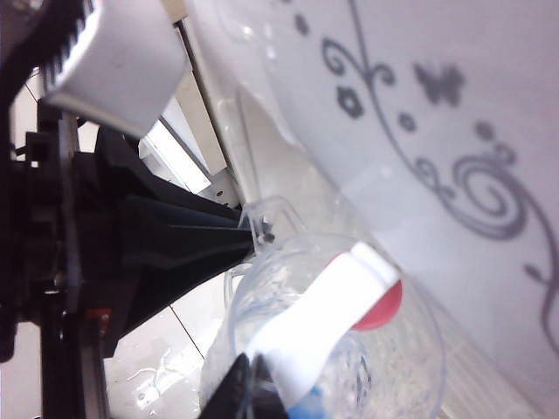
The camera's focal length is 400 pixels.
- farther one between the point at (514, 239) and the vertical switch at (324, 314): The vertical switch at (324, 314).
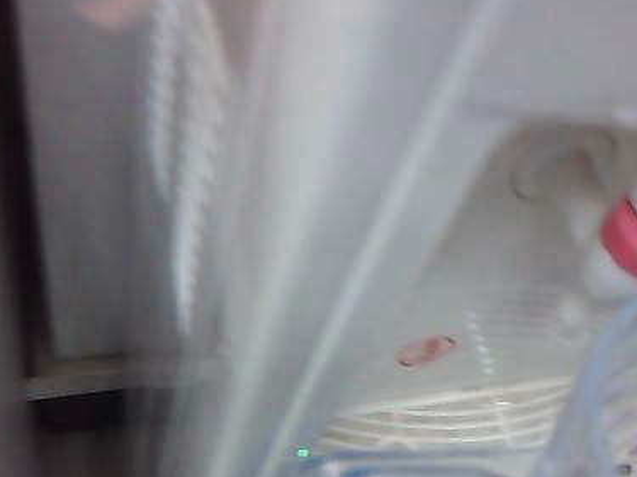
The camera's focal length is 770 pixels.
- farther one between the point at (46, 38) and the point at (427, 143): The point at (46, 38).
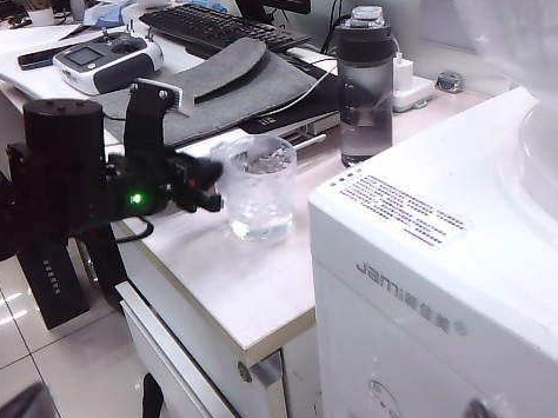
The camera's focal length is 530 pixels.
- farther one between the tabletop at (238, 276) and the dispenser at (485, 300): The tabletop.
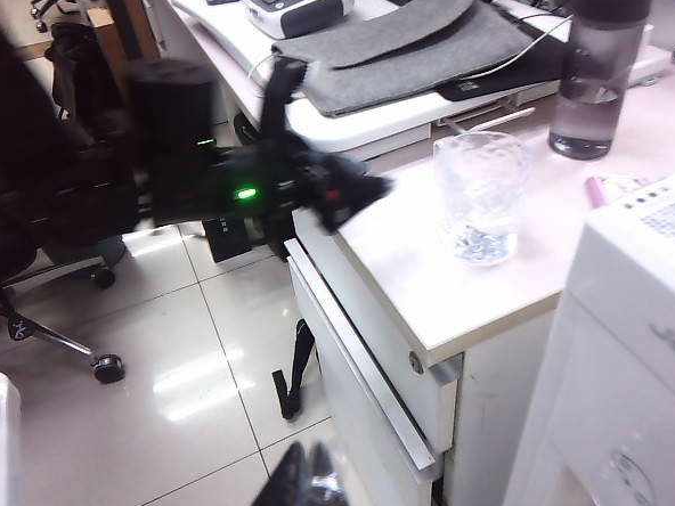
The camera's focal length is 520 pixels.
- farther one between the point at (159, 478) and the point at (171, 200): The point at (159, 478).
